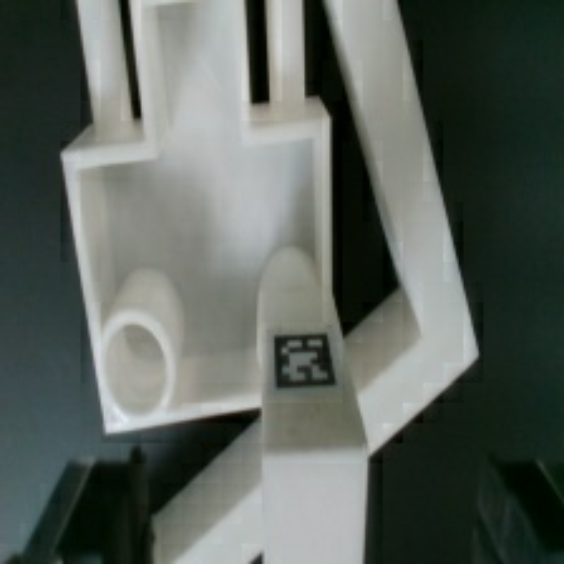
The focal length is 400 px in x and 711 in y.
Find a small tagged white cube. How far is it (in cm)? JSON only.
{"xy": [313, 441], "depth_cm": 11.6}
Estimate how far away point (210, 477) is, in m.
0.213
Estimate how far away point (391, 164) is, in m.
0.160
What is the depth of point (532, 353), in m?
0.220
